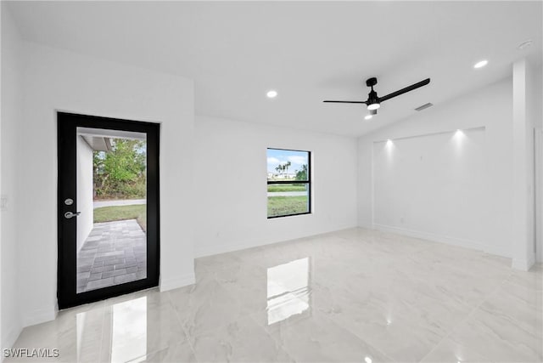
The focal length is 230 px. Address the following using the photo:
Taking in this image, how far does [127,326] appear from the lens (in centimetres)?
214

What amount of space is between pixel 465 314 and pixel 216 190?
12.2 feet

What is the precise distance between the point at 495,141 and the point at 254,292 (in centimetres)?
488

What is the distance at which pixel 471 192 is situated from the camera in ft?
14.8

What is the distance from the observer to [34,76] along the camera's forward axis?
221cm

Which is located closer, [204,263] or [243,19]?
[243,19]

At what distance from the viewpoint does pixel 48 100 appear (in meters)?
2.27

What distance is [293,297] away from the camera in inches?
105

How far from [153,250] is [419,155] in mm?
5578

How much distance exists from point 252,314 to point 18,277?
2188mm

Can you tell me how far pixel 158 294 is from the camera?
2.73 meters

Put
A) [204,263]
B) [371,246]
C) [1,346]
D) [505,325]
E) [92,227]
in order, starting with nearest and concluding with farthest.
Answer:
1. [1,346]
2. [505,325]
3. [92,227]
4. [204,263]
5. [371,246]

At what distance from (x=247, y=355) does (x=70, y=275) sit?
208 centimetres

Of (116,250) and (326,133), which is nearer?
(116,250)

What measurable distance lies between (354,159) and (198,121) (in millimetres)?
4329

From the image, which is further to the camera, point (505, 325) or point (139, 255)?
point (139, 255)

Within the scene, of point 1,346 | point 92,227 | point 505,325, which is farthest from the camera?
point 92,227

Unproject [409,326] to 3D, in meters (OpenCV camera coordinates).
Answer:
(1.26, 1.32, 2.12)

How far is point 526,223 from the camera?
135 inches

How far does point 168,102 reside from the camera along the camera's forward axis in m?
2.88

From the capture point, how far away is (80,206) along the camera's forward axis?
8.22 feet

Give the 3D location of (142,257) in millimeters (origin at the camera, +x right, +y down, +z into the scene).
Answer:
(-1599, 939, 2875)

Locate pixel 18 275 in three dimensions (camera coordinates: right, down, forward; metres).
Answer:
(-2.32, 0.86, 2.12)
